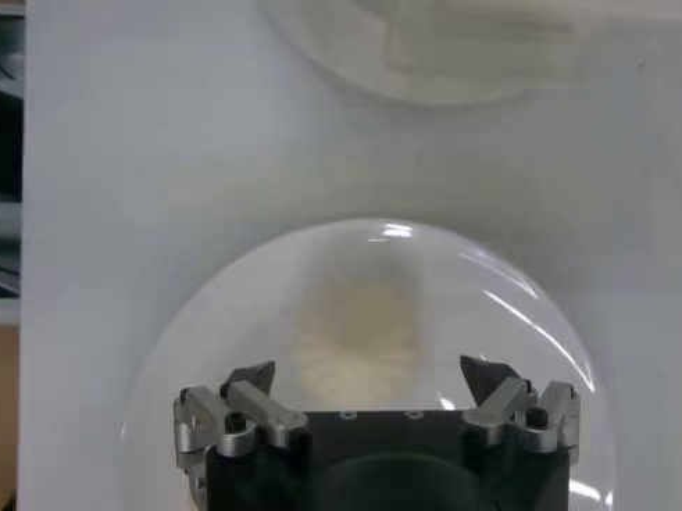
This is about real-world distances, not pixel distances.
Kindly provide the distance between point 182,300 and point 136,157. Answer: 10.2 centimeters
What's the depth to point 24,310? Answer: 30.3 centimeters
In this image, is point 28,314 over 50 centimeters away from the camera? Write 1 for yes and 0 for no. Answer: 0
Please report the distance between the lens and point 136,157. Answer: 31.3 centimeters
Which is closest to the camera between point 550,110 and point 332,450? Answer: point 332,450
Measure how far point 550,110 and point 332,450 are from each other. Answer: 29.4 centimeters
Tell me how far into the scene point 364,192 sits, measured from the camera. Answer: 31.9 centimeters
Estimate the distance between the camera and point 182,300. Answer: 30.8 centimeters
